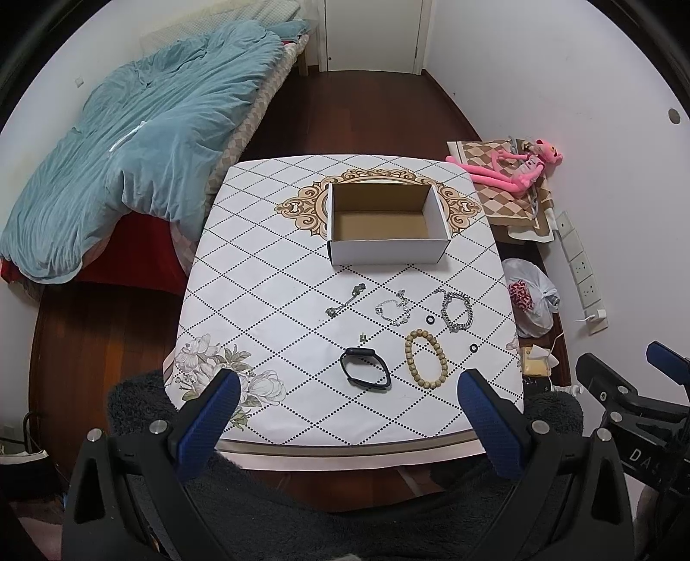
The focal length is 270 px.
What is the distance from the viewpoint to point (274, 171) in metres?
0.52

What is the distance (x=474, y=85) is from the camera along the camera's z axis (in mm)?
1069

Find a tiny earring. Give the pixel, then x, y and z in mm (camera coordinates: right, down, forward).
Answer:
(363, 338), at (24, 63, 371)

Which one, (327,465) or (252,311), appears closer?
(327,465)

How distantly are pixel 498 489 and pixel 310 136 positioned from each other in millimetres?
1590

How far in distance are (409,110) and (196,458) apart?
1.94 meters

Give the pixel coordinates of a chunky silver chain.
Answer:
[456,311]

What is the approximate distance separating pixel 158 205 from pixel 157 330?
0.66 metres

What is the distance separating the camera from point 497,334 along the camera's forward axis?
0.38 m

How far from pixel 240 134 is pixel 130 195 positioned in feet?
1.27

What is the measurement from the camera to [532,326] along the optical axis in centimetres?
74.1

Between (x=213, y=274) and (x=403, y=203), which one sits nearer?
(x=213, y=274)

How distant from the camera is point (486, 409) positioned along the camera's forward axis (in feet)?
0.27

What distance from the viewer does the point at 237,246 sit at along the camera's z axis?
442 millimetres

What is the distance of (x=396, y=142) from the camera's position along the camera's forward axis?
1.26 meters

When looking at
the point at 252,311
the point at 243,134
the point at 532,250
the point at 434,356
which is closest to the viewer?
the point at 434,356

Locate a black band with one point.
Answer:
(365, 369)

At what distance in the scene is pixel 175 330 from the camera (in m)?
0.84

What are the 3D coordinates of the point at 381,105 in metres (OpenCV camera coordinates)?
(0.232, -1.268, 1.451)

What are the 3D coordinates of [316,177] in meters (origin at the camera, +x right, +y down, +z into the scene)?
(-0.064, -0.241, 0.512)

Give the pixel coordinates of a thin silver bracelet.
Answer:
(393, 309)

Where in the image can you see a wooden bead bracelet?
(427, 360)

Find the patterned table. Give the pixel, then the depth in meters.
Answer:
(268, 302), 0.399 meters
